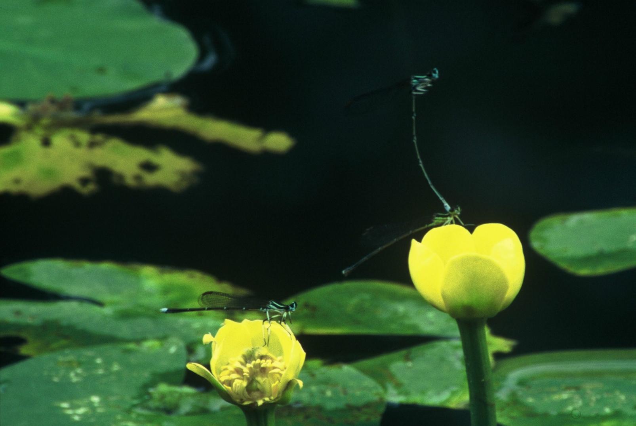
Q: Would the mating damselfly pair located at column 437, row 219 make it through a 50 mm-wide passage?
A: yes
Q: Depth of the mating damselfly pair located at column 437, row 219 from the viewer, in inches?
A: 12.1 in
